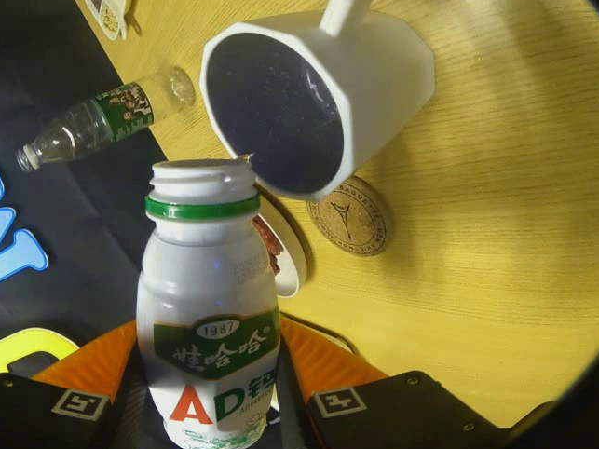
For my depth test, please say which of the surface at (52, 269) and the coaster near (349, 216) is the farther object.
[A] the coaster near (349, 216) [B] the surface at (52, 269)
[B]
Distance from camera to the surface at (156, 160): does it exceed 40 cm?
[A] Yes [B] No
[A]
Need depth of the surface at (166, 333) from the camera.
[A] 16.6 cm [B] 9.1 cm [C] 30.4 cm
[B]
i need the depth for the surface at (18, 311)
[A] 43.9 cm [B] 9.0 cm [C] 25.9 cm [D] 15.2 cm
[A]
Is the surface at (110, 237) in front of the surface at (217, 104), as seen from the camera?
[A] No [B] Yes
[A]
